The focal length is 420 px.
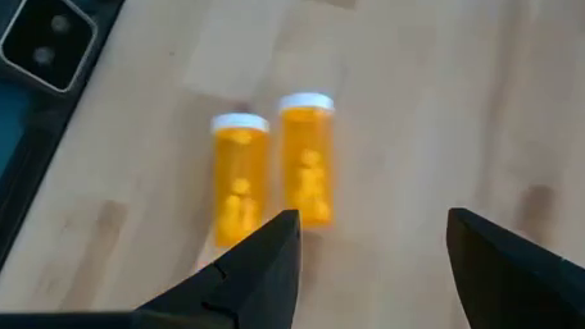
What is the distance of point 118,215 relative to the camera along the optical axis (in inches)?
8.76

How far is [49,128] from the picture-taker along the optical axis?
237 mm

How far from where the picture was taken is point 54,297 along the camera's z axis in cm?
21.7

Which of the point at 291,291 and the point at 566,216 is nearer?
the point at 291,291

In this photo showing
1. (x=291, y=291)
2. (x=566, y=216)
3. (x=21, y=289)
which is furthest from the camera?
(x=21, y=289)

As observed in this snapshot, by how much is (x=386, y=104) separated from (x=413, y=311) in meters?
0.10

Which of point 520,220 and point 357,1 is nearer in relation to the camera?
point 520,220

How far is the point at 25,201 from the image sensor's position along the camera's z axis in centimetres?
22.9

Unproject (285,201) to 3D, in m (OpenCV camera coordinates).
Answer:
(-0.003, 0.018, 0.208)

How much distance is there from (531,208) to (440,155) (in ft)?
0.17

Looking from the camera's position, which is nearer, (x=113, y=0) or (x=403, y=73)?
(x=403, y=73)

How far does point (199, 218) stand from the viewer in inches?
8.52

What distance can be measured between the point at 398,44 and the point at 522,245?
0.17m

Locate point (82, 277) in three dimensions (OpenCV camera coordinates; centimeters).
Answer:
(-10.2, 5.5, 21.7)

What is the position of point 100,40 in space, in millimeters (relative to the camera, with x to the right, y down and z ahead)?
(-106, -70, 243)

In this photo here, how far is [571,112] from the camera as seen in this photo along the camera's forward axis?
20.1 centimetres

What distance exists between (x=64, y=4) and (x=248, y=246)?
0.638 feet

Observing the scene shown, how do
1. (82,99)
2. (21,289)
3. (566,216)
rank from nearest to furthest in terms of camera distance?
(566,216), (21,289), (82,99)

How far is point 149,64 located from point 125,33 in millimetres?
26

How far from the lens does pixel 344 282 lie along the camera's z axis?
19.9 centimetres

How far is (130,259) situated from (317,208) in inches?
3.81

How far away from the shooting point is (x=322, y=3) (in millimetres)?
236

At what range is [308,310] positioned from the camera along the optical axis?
0.20 metres
